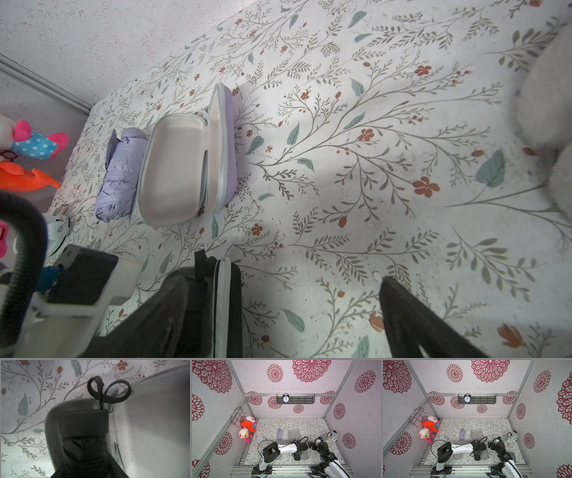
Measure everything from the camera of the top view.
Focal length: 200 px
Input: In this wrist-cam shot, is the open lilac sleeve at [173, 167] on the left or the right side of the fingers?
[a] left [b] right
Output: [a] left
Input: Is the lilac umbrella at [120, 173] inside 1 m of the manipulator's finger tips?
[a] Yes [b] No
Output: [a] Yes
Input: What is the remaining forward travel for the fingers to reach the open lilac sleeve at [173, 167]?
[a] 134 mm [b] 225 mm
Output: [b] 225 mm
